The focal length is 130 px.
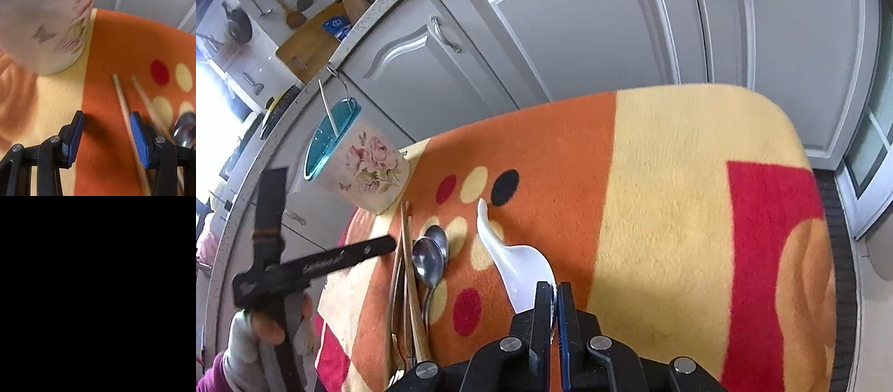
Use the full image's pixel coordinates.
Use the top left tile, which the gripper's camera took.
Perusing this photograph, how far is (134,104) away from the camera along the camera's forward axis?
0.450 ft

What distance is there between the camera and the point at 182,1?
30.3cm

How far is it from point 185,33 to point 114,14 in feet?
0.440

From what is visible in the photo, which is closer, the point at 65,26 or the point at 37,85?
the point at 65,26

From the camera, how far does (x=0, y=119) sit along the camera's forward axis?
0.121 m

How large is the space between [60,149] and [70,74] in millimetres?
87

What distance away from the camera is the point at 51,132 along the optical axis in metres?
0.124

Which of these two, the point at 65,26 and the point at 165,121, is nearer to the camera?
the point at 65,26

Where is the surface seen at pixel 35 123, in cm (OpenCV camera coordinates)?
(-6.5, 2.8, 12.5)

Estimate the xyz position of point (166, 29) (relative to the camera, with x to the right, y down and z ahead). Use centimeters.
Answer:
(11.2, -11.1, 17.2)

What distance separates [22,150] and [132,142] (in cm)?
10.1

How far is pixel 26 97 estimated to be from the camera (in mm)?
131

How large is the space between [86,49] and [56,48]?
0.064 meters

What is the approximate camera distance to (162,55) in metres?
0.157

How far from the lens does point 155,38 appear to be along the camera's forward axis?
164 millimetres

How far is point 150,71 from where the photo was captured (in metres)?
0.149

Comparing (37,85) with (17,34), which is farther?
(37,85)

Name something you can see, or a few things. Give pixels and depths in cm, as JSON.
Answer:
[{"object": "white floral utensil holder", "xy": [40, 29], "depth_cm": 6.6}, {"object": "wooden chopstick", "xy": [121, 98], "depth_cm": 13.7}]
